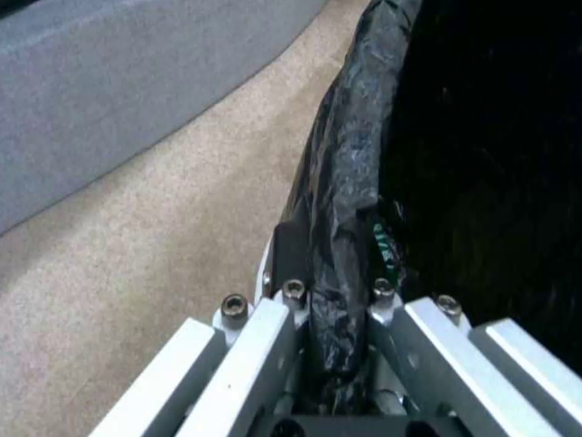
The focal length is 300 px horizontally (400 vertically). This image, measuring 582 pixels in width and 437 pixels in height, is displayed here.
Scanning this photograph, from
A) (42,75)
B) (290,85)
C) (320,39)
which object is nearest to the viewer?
(42,75)

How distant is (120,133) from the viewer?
43.0 centimetres

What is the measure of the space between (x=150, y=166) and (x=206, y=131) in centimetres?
10.1

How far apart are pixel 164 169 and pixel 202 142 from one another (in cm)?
7.2

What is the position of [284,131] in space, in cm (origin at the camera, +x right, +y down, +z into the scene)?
(-1.1, -11.5, 53.3)

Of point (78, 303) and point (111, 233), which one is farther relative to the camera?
point (111, 233)

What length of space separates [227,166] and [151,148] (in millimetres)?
125

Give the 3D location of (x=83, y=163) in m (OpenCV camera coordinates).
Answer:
(-0.291, -0.058, 0.417)

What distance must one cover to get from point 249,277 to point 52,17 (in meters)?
0.314

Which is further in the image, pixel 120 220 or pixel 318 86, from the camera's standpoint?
pixel 318 86

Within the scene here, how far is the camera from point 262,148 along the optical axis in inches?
20.17

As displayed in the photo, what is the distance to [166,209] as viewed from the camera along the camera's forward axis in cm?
44.3

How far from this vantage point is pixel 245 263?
421mm

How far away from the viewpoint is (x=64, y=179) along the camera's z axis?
409mm

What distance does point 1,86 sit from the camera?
0.309 meters

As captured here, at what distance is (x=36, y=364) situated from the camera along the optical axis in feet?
1.108

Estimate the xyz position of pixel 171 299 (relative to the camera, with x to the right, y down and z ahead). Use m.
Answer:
(-0.154, 0.078, 0.387)

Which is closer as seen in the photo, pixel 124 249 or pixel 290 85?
pixel 124 249

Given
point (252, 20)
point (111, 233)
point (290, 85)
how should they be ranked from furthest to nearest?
1. point (290, 85)
2. point (252, 20)
3. point (111, 233)

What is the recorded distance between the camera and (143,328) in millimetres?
368

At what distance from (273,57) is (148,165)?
29.0 centimetres

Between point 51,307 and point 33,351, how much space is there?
4.0cm

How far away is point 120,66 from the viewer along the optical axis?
38.4cm
